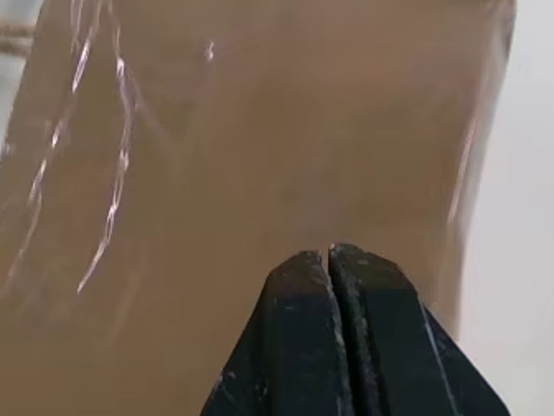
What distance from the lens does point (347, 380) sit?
65 mm

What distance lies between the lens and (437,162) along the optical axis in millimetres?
113

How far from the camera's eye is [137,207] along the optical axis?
127mm

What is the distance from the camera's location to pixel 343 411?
6.2 cm

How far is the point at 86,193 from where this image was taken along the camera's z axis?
5.21 inches

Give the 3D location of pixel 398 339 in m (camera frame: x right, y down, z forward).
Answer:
(0.013, 0.014, 0.068)

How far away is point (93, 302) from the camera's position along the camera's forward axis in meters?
0.119

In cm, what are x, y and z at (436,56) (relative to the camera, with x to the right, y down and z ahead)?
(2.9, -2.8, 12.1)

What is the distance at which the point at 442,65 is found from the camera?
0.394 ft

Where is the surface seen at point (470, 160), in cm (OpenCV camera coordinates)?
(3.4, -0.8, 11.6)

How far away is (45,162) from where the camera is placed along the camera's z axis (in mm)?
141

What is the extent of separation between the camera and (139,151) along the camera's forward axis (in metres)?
0.133

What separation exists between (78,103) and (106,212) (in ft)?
0.097

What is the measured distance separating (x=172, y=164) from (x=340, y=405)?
0.077 metres
